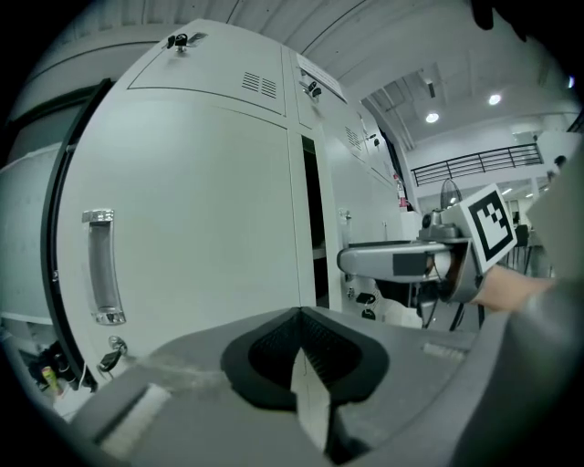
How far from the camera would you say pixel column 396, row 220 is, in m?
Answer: 0.508 metres
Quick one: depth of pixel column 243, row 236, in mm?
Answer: 142 millimetres
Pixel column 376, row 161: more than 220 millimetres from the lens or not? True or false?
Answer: true
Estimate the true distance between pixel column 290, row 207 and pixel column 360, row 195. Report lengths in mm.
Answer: 211 millimetres
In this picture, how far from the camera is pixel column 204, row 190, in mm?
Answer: 122 millimetres
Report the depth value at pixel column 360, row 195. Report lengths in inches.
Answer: 12.0 inches
